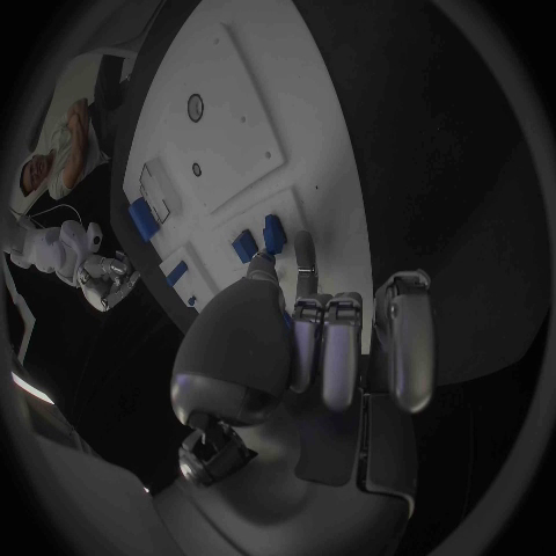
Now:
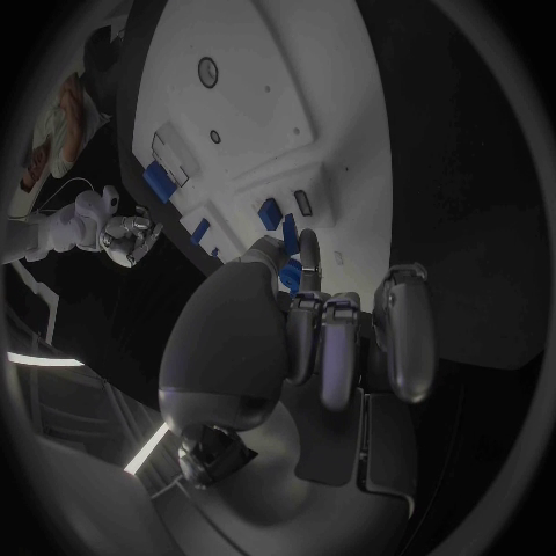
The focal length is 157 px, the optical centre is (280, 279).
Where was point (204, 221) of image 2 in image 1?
[182, 264]
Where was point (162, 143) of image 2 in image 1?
[150, 175]
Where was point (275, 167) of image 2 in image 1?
[250, 197]
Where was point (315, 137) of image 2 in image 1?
[285, 159]
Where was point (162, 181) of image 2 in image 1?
[146, 219]
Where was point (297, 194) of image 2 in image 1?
[271, 219]
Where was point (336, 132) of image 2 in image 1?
[304, 153]
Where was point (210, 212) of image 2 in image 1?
[188, 253]
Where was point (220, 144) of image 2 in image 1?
[201, 176]
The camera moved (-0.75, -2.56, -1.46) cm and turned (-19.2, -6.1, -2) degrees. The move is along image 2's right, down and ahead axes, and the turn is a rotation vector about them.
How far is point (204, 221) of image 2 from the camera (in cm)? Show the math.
In image 1: (182, 264)
Lens distortion: too large to triangulate
Depth by eye ≈ 23.9 cm
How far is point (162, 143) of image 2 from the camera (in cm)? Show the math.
In image 1: (150, 175)
Lens distortion: too large to triangulate
Depth by eye ≈ 13.1 cm
